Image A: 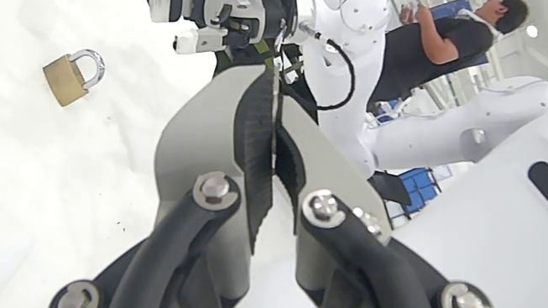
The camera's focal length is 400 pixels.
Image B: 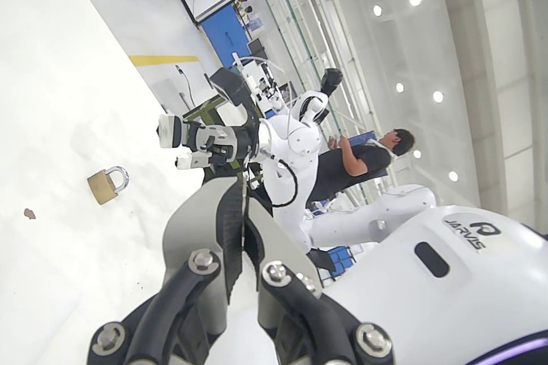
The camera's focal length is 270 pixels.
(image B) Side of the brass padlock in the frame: left.
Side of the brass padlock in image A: left.
